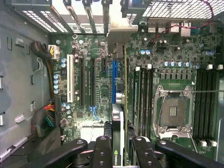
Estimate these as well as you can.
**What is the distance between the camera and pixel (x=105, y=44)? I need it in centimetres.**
In this image, the depth of pixel (x=105, y=44) is roughly 25.6 cm.

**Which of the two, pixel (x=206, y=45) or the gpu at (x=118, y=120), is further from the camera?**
Seen from the camera, of pixel (x=206, y=45) and the gpu at (x=118, y=120) the further one is pixel (x=206, y=45).

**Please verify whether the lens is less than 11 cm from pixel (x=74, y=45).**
no

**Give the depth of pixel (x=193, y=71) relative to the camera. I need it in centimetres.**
Pixel (x=193, y=71) lies at roughly 26.5 cm from the camera.

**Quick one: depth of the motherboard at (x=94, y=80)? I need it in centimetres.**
The depth of the motherboard at (x=94, y=80) is 25.9 cm.

